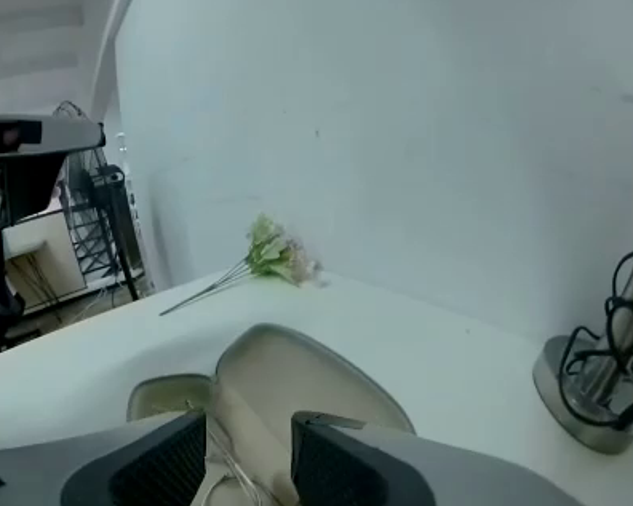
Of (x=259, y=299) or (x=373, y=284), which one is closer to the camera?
(x=259, y=299)

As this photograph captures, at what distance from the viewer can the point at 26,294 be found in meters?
1.27

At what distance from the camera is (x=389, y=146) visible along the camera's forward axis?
0.35 m

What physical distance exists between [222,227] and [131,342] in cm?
49.2

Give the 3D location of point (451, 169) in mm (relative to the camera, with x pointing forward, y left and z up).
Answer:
(310, -176, 108)

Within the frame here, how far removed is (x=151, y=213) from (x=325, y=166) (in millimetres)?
1197

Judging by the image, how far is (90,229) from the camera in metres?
1.89

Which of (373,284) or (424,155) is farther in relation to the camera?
(373,284)

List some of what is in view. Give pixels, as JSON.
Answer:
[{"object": "glasses", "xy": [246, 503]}]

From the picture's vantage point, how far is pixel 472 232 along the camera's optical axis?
1.016ft

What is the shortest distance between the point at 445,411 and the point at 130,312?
43.6cm

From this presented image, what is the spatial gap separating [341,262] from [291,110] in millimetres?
299

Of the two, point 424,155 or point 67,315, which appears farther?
point 67,315

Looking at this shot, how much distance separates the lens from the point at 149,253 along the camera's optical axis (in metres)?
1.42

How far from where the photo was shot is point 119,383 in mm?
172

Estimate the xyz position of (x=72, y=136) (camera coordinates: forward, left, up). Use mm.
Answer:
(133, 194, 112)

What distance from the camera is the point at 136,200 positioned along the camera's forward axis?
1.33 m

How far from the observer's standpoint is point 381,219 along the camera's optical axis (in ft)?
1.28
